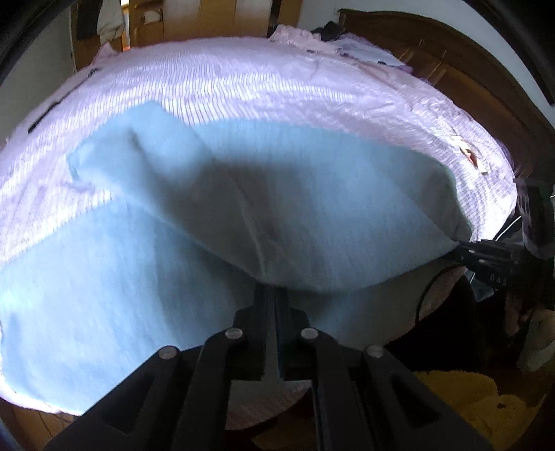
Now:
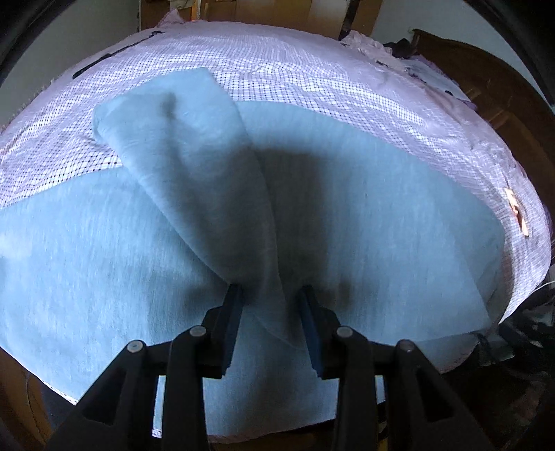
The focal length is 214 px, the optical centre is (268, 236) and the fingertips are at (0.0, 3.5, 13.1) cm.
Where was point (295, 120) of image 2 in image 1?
[241, 129]
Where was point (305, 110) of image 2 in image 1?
[247, 119]
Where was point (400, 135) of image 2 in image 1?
[336, 117]
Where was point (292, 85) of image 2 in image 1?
[231, 98]
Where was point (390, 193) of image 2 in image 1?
[335, 169]
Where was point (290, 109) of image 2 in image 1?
[235, 121]
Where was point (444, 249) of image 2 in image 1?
[396, 202]
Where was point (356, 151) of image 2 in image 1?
[297, 143]
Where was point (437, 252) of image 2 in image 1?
[390, 205]
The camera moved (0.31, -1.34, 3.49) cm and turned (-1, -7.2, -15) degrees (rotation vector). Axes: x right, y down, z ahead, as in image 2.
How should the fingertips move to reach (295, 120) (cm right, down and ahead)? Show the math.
Same point in image 1: (241, 129)
Lens distortion: too large to triangulate
Depth by eye ≈ 15.9 cm
Right of the camera ≈ 2.2 cm
Down from the camera ≈ -9.8 cm
Offset = (right, down, depth) − fingertips = (2.2, -9.8, 15.9) − (0.0, 3.5, 13.1) = (2.2, -13.3, 2.8) cm
Would the fingertips close on that exact spot? no
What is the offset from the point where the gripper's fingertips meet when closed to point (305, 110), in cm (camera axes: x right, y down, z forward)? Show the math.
Same point in image 1: (247, 119)
Lens distortion: too large to triangulate
Depth by eye ≈ 16.5 cm
Right of the camera ≈ 3.2 cm
Down from the camera ≈ -11.3 cm
Offset = (right, down, depth) − fingertips = (3.2, -11.3, 16.5) − (0.0, 3.5, 13.1) = (3.2, -14.8, 3.4) cm
Would the fingertips close on that exact spot? no
